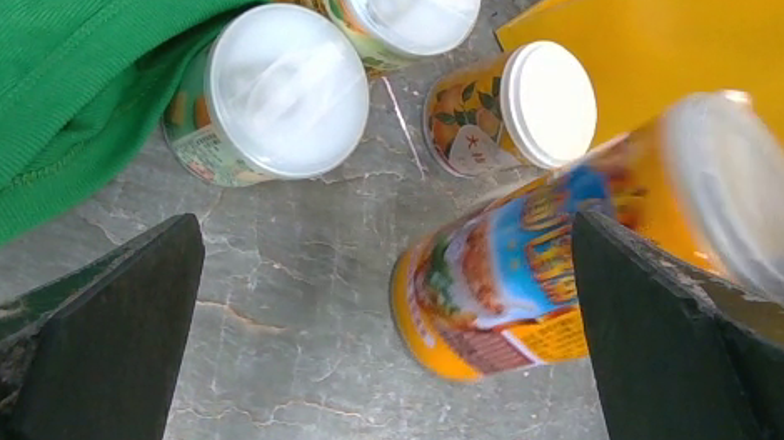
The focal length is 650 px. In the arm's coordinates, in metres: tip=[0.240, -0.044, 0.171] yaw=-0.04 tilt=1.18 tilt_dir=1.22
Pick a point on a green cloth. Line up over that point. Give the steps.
Green cloth: pixel (4, 99)
Spot straight below the gripper: (158, 250)
Gap right in the image ≈ -0.067 m
Gap up in the image ≈ 0.047 m
Image right, in the arm's axes = (cos(yaw), sin(yaw)) = (cos(-0.04), sin(-0.04)) = (0.999, -0.040)
Image up, in the arm's axes = (-sin(yaw), cos(yaw)) = (0.040, 0.999)
Move = gap right × image right + gap up × image up = -0.067 × (0.999, -0.040) + 0.047 × (0.040, 0.999) = (-0.065, 0.050) m
New position = tip + move = (0.240, -0.044) + (-0.065, 0.050) = (0.175, 0.006) m
Length of the move = √((-0.065)² + 0.050²) = 0.082 m
Lined up before moving (within 0.02 m)? 0.082 ≥ 0.02, so no
